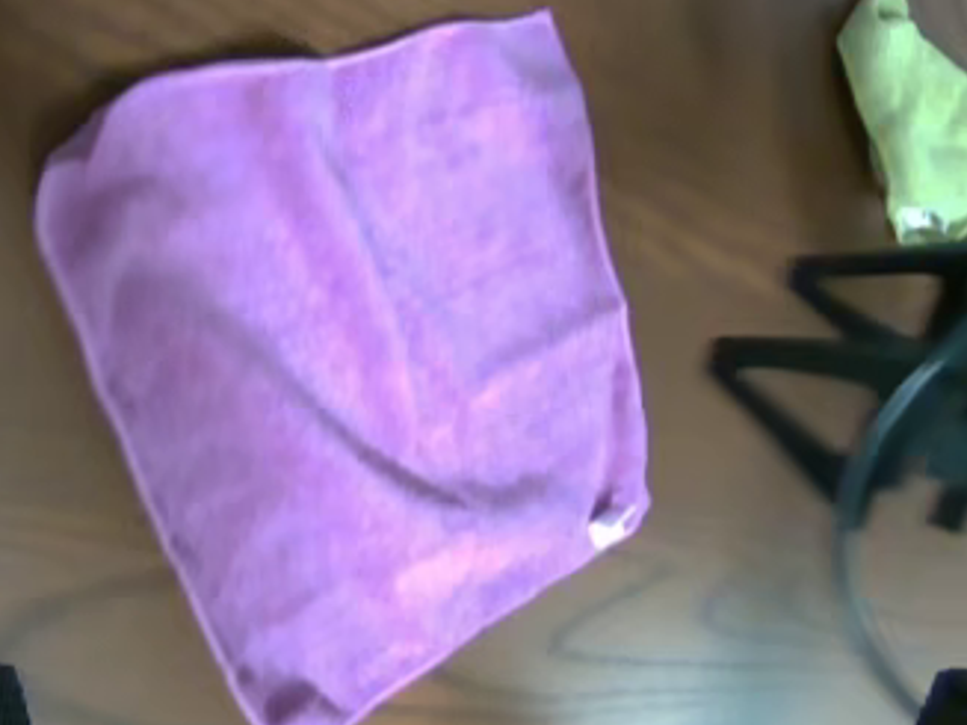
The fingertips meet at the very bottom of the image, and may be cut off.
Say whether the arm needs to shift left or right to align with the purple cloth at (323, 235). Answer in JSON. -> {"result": "left"}
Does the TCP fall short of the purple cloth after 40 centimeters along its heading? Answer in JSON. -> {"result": false}
